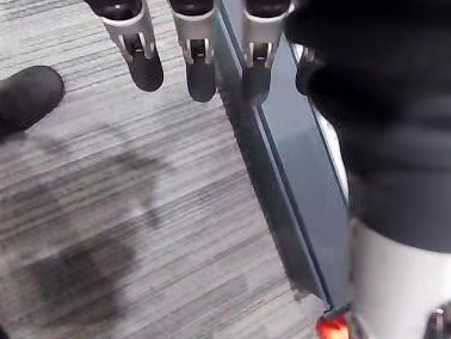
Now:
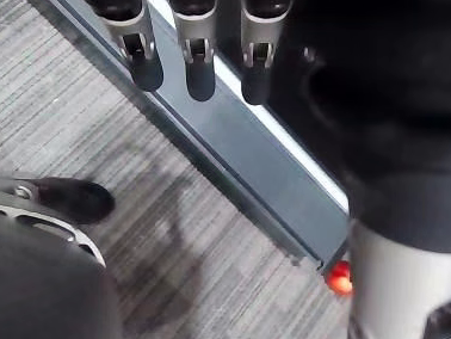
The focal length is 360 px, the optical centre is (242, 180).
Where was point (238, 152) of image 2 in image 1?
[302, 178]
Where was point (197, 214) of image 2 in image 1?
[232, 215]
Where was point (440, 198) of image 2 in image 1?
on the gripper
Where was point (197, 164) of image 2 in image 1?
[251, 172]
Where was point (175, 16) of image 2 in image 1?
on the gripper
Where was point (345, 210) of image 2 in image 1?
hidden
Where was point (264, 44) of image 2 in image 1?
on the gripper
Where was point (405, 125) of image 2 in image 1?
on the gripper
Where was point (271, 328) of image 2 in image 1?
out of view
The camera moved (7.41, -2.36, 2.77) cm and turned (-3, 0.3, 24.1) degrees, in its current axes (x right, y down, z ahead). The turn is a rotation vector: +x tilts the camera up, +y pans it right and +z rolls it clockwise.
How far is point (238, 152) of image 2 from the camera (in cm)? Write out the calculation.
In image 1: (302, 178)
Lens distortion: small
Without the rotation = (302, 178) rotated by (3, -0.3, -24.1) degrees = (290, 136)
Parallax in x = 290 - 238 = 52 px
Pixels from centre = 290 - 242 = 48 px
Depth = (focal length · move right - pixels from centre · move ahead) / parallax = (360 · 7.41 - 48 · 2.77) / 52 = (2667.6 - 132.96) / 52 = 2534.64 / 52 = 48.7 cm
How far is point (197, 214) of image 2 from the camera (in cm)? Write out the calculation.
In image 1: (232, 215)
Lens distortion: small
Without the rotation = (232, 215) rotated by (3, -0.3, -24.1) degrees = (241, 198)
Parallax in x = 241 - 197 = 44 px
Pixels from centre = 241 - 242 = -1 px
Depth = (focal length · move right - pixels from centre · move ahead) / parallax = (360 · 7.41 - (-1) · 2.77) / 44 = (2667.6 - (-2.77)) / 44 = 2670.37 / 44 = 60.7 cm
